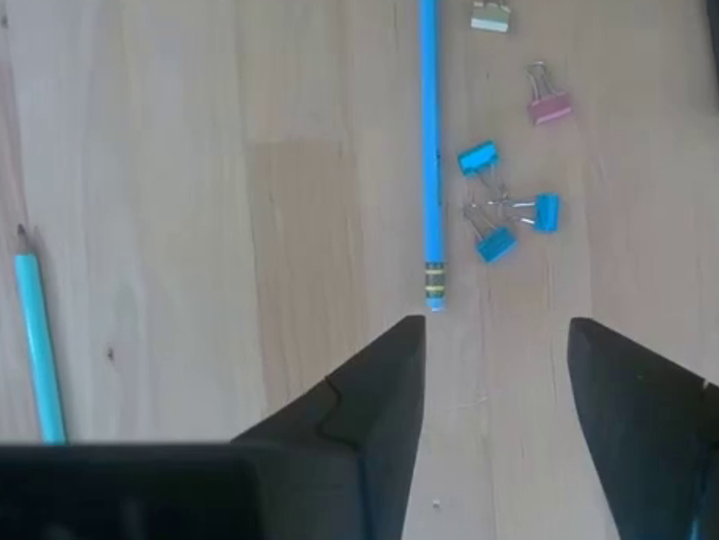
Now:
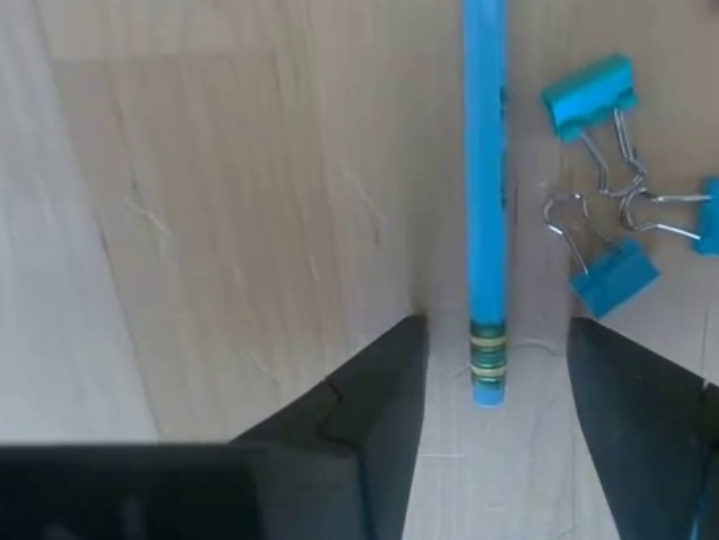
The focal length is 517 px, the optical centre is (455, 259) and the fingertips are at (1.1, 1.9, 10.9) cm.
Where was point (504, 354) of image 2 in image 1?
[443, 280]
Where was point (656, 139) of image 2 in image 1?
[511, 178]
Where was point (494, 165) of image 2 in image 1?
[435, 186]
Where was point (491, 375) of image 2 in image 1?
[436, 290]
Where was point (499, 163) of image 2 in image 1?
[436, 184]
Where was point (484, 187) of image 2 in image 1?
[429, 195]
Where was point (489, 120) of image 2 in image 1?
[433, 167]
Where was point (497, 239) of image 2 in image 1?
[438, 221]
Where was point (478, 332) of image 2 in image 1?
[428, 266]
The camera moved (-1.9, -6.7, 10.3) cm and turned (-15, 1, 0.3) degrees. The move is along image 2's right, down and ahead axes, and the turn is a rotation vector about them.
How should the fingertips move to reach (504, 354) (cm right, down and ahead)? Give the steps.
Same point in image 1: (443, 280)
Lens distortion: small
Corrected for the turn = (443, 280) rotated by (15, -1, -0.3) degrees = (433, 143)
Shift in y = 143 − 354 = -211 px
Pixels from centre = 143 − 259 = -116 px
Depth = (focal length × move down − pixels from centre × move ahead) / shift = (517 × (-6.7) − (-116) × 10.3) / (-211) = (-3463.9 − (-1194.8)) / (-211) = -2269.1 / (-211) = 10.8 cm
Right of the camera = (x − centre x) × depth / focal length = (504 − 455) × 10.8 / 517 = 1.0 cm
Down from the camera = (y − centre y) × depth / focal length = (354 − 259) × 10.8 / 517 = 2.0 cm
Offset = (right, down, depth) − fingertips = (1.0, 2.0, 10.8) − (1.1, 1.9, 10.9) = (-0.1, 0.1, -0.1) cm
Between the fingers? yes
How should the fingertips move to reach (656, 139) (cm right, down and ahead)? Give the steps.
Same point in image 1: (511, 178)
Lens distortion: small
Corrected for the turn = (511, 178) rotated by (15, -1, -0.3) degrees = (505, 30)
Shift in x = 505 − 656 = -151 px
Pixels from centre = 505 − 455 = 50 px
Depth = (focal length × move right − pixels from centre × move ahead) / shift = (517 × (-1.9) − 50 × 10.3) / (-151) = (-982.3 − 515) / (-151) = -1497.3 / (-151) = 9.9 cm
Right of the camera = (x − centre x) × depth / focal length = (656 − 455) × 9.9 / 517 = 3.8 cm
Down from the camera = (y − centre y) × depth / focal length = (139 − 259) × 9.9 / 517 = -2.3 cm
Offset = (right, down, depth) − fingertips = (3.8, -2.3, 9.9) − (1.1, 1.9, 10.9) = (2.7, -4.2, -1.0) cm
Between the fingers? no
